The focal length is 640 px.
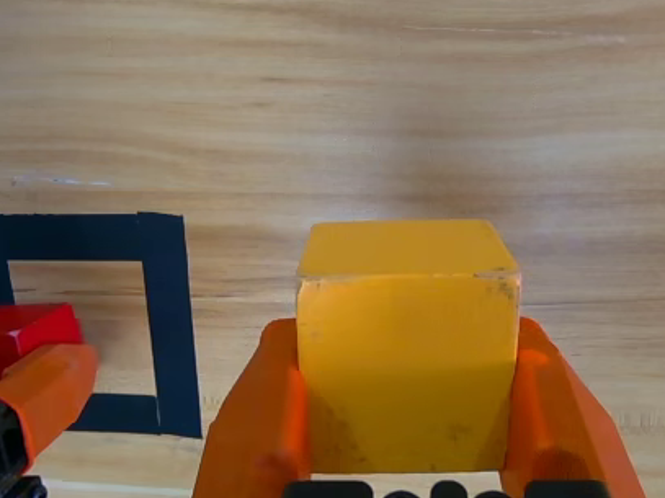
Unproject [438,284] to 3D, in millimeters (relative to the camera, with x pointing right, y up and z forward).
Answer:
(19, -7, 114)

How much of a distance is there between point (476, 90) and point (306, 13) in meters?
0.068

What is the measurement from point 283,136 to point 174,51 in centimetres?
5.2

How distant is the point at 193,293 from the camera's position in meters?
0.275

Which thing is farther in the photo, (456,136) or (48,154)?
(48,154)

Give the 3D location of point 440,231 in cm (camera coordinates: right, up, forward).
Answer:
(2.4, 0.4, 13.9)

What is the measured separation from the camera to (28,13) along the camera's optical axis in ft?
0.859

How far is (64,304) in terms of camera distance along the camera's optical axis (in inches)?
10.49

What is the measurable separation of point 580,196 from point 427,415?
14.9 centimetres

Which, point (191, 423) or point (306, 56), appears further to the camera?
point (191, 423)

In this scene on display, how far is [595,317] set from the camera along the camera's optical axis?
248mm

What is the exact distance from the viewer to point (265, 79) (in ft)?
0.824

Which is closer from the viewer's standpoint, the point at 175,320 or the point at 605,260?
the point at 605,260

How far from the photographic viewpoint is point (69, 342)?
0.264m

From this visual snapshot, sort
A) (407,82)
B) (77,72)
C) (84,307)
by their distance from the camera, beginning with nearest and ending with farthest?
1. (407,82)
2. (77,72)
3. (84,307)

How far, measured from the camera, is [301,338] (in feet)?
0.392

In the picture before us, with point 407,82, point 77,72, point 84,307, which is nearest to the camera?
point 407,82

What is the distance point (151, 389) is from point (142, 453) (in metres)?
0.034

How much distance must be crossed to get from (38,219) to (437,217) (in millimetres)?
168

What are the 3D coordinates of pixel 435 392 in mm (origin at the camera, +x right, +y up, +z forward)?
(20, -28, 120)

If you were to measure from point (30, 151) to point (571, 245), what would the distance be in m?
0.222

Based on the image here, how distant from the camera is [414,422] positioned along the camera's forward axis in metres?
0.123

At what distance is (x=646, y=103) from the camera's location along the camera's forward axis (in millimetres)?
229
